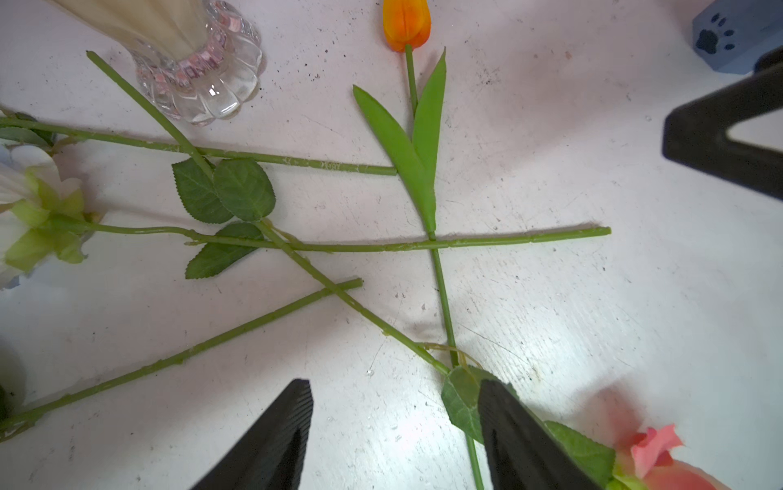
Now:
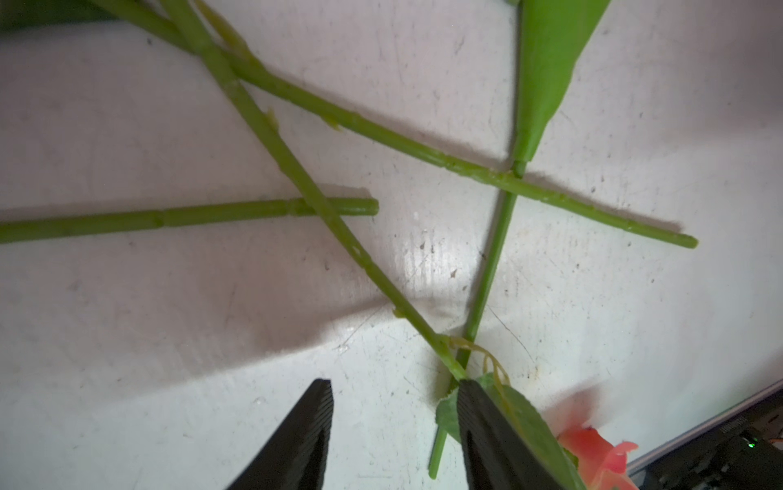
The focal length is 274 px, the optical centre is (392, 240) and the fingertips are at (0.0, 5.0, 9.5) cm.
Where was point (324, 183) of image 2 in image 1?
[335, 278]
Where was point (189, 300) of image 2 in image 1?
[288, 355]
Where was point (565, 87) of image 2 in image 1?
[433, 192]
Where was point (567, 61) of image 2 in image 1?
[428, 182]
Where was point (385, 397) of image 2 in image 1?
[411, 410]
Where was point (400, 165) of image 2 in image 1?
[370, 258]
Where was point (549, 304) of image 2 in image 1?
[510, 311]
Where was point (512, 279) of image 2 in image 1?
[467, 300]
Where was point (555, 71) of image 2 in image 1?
[425, 188]
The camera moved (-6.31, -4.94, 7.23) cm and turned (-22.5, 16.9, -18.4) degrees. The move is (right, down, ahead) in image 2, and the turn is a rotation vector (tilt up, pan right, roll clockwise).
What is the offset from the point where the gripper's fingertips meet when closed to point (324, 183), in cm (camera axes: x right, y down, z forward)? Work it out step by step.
Match in image 1: (335, 278)
Lens distortion: small
With the camera's turn undone = (335, 278) rotated by (22.5, -16.9, 18.4) degrees = (246, 129)
Shift in x = 246 - 324 = -78 px
Pixels from centre = 246 - 392 = -146 px
Depth = (focal length * move right - pixels from centre * move ahead) / shift = (274 * (-6.31) - (-146) * 7.23) / (-78) = (-1728.94 - (-1055.58)) / (-78) = -673.36 / (-78) = 8.6 cm
Right of the camera = (x - centre x) * depth / focal length = (324 - 392) * 8.6 / 274 = -2.1 cm
Down from the camera = (y - centre y) * depth / focal length = (183 - 240) * 8.6 / 274 = -1.8 cm
From the fingertips = (right, down, depth) - fingertips = (-2.1, -1.8, 8.6) - (0.0, 5.0, 9.5) = (-2.1, -6.8, -0.9) cm
Would closing now pinch that exact spot? no
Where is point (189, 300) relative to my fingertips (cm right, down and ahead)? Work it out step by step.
Match in image 1: (288, 355)
Lens distortion: small, but non-square pixels can throw off triangulation
Depth by eye: about 9.0 cm
Right of the camera: about -6.7 cm
Down from the camera: about 1.8 cm
From the fingertips = (right, down, depth) - fingertips = (-6.7, 1.8, 9.0) - (0.0, 5.0, 9.5) = (-6.7, -3.2, -0.5) cm
Would closing now pinch that exact spot? no
